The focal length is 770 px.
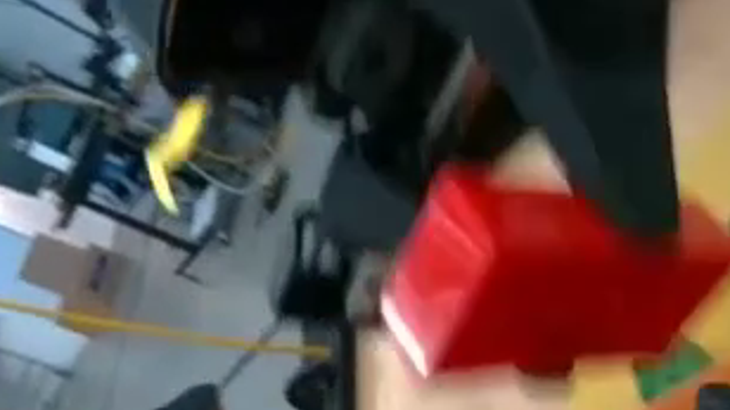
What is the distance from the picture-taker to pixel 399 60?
0.652 feet

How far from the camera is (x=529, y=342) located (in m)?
0.13

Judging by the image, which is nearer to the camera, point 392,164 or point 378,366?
point 392,164

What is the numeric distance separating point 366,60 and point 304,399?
54.9 cm

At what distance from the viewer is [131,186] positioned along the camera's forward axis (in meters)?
4.60

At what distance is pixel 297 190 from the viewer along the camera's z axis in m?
3.98

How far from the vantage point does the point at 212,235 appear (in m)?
4.81

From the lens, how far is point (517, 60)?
0.503ft

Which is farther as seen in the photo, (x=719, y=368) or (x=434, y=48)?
(x=719, y=368)

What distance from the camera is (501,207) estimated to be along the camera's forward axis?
0.12m

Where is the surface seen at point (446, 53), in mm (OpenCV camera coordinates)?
(21, -38, 198)

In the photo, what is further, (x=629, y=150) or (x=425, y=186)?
(x=425, y=186)

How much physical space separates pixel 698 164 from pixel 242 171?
179.22 inches

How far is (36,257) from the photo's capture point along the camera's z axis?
4683 millimetres

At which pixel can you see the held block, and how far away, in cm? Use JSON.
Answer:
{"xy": [539, 283], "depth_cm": 12.2}

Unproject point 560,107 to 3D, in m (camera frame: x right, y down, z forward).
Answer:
(0.036, -0.018, 0.144)

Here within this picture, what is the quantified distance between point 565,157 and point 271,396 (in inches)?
122.93

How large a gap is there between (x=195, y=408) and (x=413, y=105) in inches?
4.97
